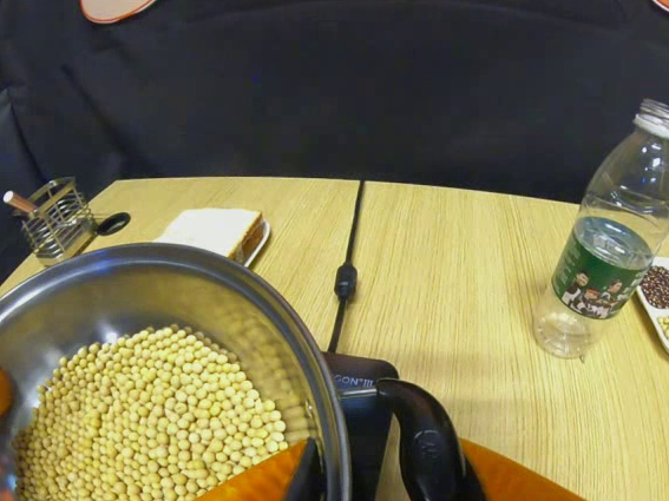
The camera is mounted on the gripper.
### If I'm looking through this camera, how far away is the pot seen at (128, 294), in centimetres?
21.6 cm, roughly.

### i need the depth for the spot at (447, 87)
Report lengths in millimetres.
Maybe 458 mm.

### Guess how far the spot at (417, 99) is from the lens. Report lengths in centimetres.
The spot at (417, 99) sits about 47.6 cm away.

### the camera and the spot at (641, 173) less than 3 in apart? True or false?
False.

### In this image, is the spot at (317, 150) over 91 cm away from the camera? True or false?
False.

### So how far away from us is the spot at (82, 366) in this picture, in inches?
Depth: 8.3 in.

